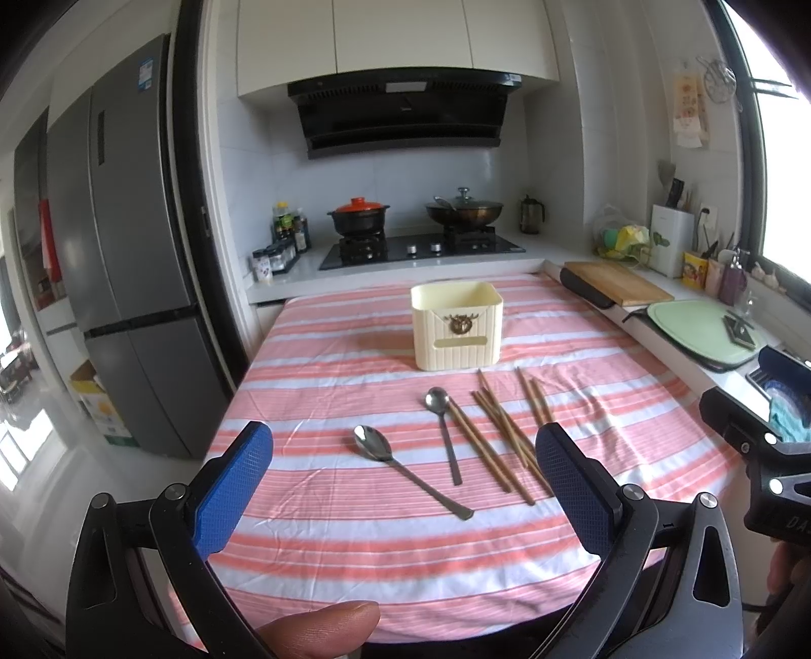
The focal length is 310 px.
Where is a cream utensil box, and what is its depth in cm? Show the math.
Pixel: (457, 317)
Edge pixels: (413, 328), (502, 322)
Size in pixels = √((502 − 413)² + (328 − 322)²) = 89 px
Real size ≈ 15.6 cm
Depth = focal length × real size / size in pixels = 310 × 15.6 / 89 = 54.3 cm
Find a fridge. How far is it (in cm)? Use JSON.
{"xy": [156, 355], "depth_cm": 95.2}
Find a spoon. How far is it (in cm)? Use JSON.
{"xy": [370, 440], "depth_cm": 41.0}
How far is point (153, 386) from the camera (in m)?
1.015
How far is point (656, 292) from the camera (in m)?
0.630
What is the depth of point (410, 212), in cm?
141.8
